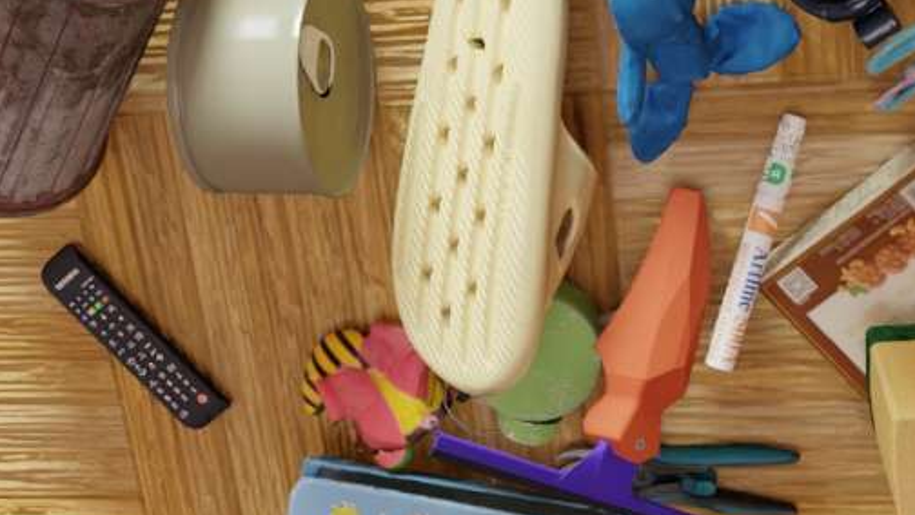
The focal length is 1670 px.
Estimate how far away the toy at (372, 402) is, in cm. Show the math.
Opposite edges: (319, 340), (431, 430)
Actual span across the line of sight: about 8.8 cm
Span in pixels = sqrt((431 - 319)^2 + (430 - 340)^2) = 144 px
Distance = focal length * actual span / span in pixels = 1670 * 8.8 / 144 = 102.1 cm
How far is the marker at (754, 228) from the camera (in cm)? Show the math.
Opposite edges: (798, 115), (715, 369)
Actual span across the line of sight: about 14.8 cm
Span in pixels = sqrt((798 - 715)^2 + (369 - 115)^2) = 267 px
Distance = focal length * actual span / span in pixels = 1670 * 14.8 / 267 = 92.6 cm
